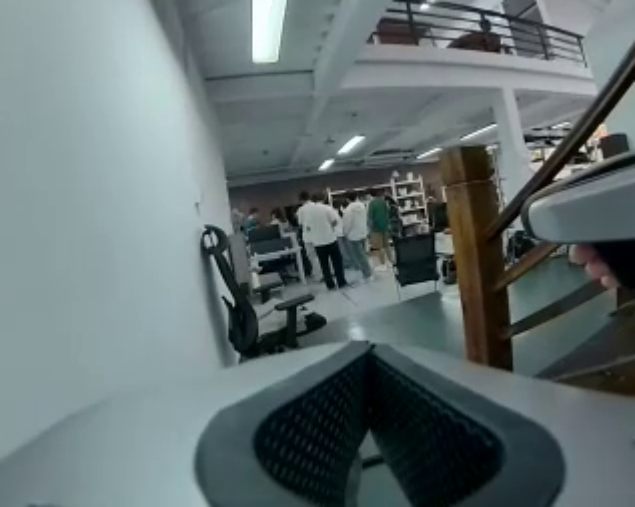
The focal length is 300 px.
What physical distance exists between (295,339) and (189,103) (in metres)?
1.788

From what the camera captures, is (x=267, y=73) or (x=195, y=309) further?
(x=267, y=73)

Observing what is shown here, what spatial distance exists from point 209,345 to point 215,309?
0.373m

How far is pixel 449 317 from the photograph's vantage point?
2621 millimetres

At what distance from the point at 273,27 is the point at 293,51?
1.107 meters

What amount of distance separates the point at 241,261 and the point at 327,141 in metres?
2.756

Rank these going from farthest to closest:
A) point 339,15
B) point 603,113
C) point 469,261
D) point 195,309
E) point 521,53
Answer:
point 521,53 → point 339,15 → point 195,309 → point 469,261 → point 603,113

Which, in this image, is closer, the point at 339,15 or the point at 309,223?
the point at 339,15

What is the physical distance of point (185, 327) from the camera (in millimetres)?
1301

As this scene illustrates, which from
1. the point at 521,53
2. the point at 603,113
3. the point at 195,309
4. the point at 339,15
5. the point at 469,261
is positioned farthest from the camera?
the point at 521,53

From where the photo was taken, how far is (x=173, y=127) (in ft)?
4.993

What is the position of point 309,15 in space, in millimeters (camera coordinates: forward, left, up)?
(1863, 117, 1780)

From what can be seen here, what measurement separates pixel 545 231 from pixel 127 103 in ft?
3.956

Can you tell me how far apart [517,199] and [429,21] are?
3723 mm

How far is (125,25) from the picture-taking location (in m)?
0.812

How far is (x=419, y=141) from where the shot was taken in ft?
15.595

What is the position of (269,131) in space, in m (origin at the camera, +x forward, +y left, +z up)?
(4.434, 0.781, 1.861)

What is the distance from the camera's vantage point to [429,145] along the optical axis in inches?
193.11

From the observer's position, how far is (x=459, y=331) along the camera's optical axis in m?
2.303

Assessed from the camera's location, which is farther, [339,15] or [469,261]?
[339,15]

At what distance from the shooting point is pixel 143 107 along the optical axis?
1.062 meters

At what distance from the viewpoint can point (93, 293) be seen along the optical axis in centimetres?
64.3

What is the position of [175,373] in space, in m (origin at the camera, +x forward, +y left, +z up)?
(1.057, 0.513, -0.439)
